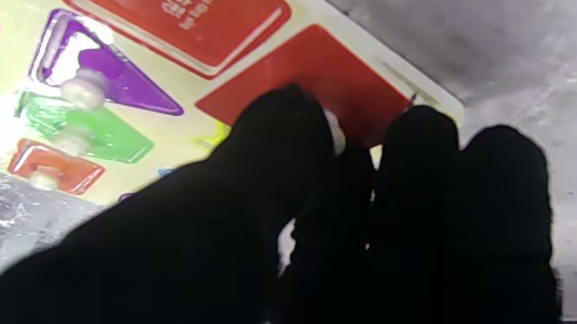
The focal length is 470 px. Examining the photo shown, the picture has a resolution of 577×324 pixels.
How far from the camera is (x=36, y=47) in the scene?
167mm

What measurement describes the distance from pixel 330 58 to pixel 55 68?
100 mm

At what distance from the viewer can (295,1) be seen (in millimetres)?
126

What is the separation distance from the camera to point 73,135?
0.218 m

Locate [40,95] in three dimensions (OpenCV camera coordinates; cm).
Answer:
(-9.4, -2.5, 19.5)

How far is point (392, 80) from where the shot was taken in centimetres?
14.3

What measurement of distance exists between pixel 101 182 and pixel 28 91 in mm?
85

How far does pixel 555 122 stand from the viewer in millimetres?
153

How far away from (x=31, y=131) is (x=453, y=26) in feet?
0.622

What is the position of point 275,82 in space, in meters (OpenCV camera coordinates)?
(-0.003, -0.026, 0.155)

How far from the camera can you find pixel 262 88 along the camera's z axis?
0.160 metres

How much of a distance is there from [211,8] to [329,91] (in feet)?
0.140

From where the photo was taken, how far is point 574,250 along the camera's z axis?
0.828 ft

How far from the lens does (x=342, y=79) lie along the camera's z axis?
0.478 ft

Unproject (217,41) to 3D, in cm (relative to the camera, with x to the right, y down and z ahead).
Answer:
(-2.0, -3.6, 14.5)

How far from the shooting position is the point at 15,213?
1.177 ft

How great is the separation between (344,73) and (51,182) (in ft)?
0.652

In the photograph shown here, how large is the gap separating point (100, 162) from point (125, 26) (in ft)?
0.362
